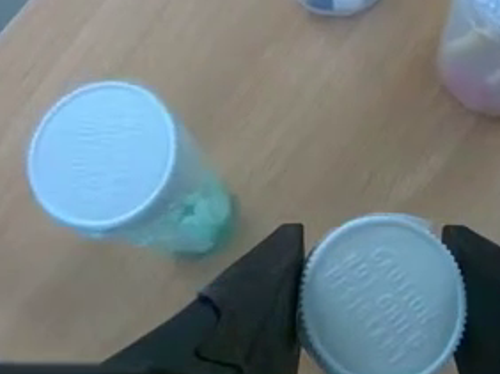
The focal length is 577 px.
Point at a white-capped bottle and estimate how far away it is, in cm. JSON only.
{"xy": [378, 300], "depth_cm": 8.7}
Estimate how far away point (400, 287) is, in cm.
8.8
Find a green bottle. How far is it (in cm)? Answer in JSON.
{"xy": [123, 175], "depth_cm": 9.8}
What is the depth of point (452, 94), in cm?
16.0
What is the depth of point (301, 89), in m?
0.165
